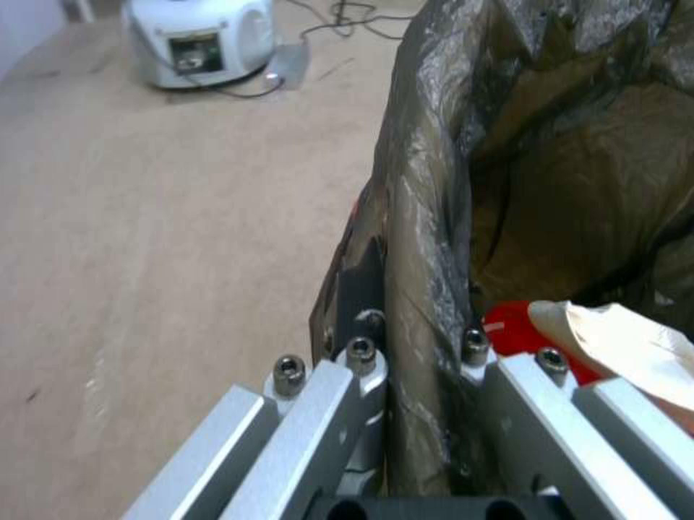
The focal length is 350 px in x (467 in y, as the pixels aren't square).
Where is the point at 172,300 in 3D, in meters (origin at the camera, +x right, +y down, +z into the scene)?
(-0.360, 0.052, 0.710)

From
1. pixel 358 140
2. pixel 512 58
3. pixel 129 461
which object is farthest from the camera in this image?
pixel 358 140

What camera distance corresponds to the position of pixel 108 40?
5.238 feet

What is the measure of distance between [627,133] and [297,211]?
0.725m

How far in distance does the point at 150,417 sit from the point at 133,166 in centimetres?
65.6

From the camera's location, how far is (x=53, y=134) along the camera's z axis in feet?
3.643

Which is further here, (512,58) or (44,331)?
(44,331)

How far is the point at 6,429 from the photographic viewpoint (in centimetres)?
56.4

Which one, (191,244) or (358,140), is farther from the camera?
(358,140)

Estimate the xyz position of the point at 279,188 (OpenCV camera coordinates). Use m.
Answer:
(-0.184, -0.152, 0.920)

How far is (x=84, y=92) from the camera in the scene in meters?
1.284

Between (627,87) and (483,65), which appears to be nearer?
(483,65)

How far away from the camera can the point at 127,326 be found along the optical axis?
2.215 feet

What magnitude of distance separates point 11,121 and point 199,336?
3.602 ft

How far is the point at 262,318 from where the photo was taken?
2.225 ft

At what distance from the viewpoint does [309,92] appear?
1.238m

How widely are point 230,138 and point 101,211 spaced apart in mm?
375

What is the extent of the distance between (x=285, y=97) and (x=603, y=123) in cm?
114.2

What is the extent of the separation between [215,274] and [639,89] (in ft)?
2.351

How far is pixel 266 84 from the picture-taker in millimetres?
1275

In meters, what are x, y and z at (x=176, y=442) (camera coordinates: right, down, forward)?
(-0.271, 0.206, 0.545)

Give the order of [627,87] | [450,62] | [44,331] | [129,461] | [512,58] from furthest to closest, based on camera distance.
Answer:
1. [44,331]
2. [129,461]
3. [627,87]
4. [512,58]
5. [450,62]

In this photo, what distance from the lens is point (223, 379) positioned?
0.605 meters
